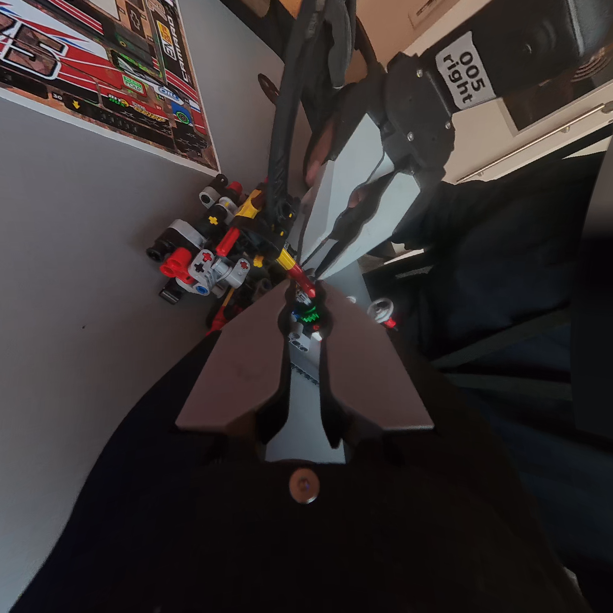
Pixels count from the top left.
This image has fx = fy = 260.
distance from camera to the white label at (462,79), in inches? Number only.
6.5
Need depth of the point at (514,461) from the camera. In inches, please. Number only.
9.9
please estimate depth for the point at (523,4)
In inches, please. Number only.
4.7
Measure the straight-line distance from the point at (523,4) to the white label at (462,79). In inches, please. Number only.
1.8
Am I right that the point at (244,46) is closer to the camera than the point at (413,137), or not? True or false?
False
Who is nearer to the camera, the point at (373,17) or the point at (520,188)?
point at (520,188)
